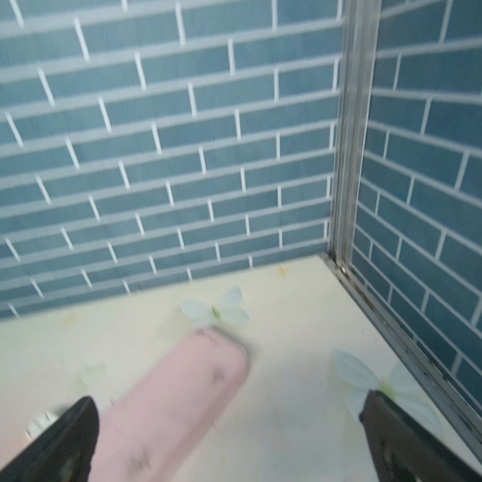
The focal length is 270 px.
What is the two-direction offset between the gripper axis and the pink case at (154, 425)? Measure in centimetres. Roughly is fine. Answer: It's 7 cm left and 18 cm down in the gripper's frame.
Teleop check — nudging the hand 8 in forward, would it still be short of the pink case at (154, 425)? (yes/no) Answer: no
